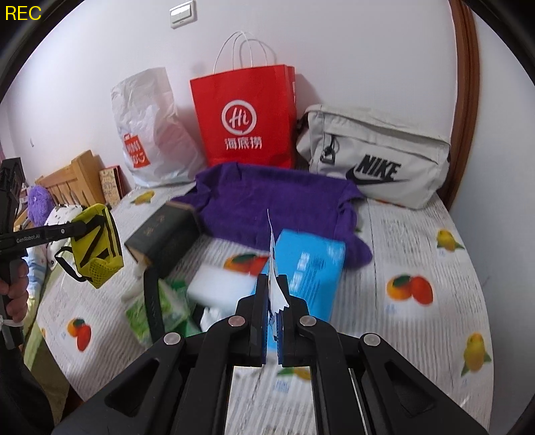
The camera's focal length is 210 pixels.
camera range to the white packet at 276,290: 101 millimeters
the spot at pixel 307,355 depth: 65 millimeters
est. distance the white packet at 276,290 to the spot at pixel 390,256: 272 millimeters
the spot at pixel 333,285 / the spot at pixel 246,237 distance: 165 millimeters
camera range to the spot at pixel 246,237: 325 millimeters
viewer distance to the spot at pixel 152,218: 313 millimeters
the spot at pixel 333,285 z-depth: 207 millimeters
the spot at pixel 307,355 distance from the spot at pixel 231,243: 293 millimeters
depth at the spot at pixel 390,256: 296 millimeters
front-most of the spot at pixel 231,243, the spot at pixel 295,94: The spot at pixel 231,243
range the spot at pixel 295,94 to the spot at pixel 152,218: 453 millimeters
